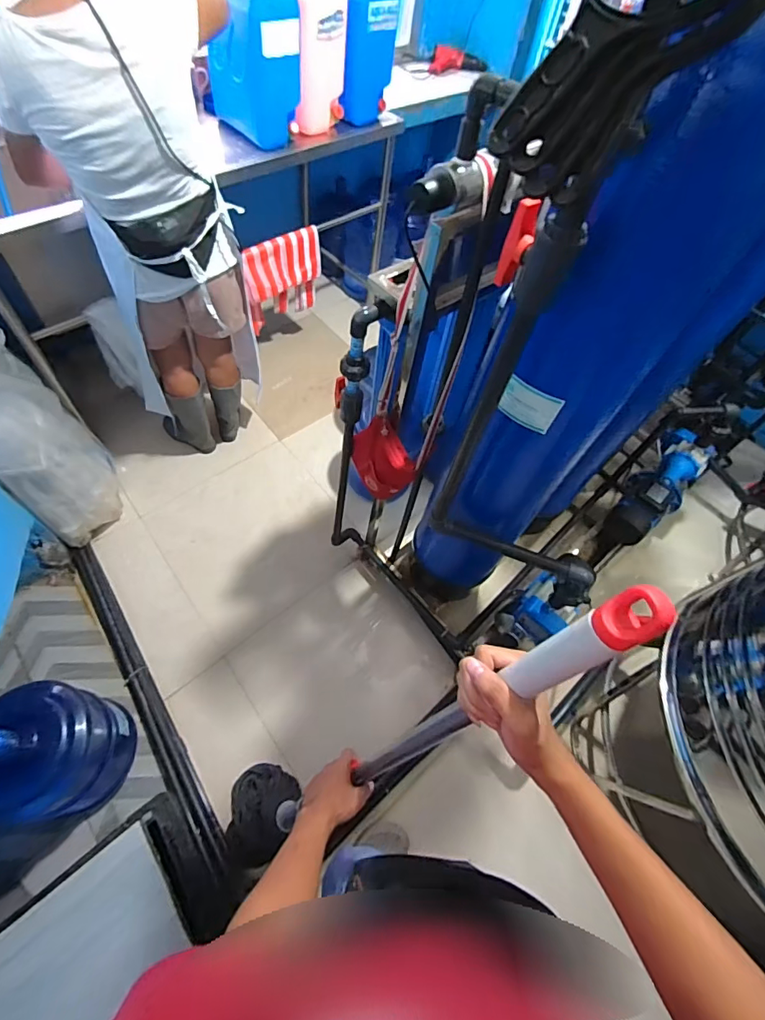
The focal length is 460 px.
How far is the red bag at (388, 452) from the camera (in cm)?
107.0
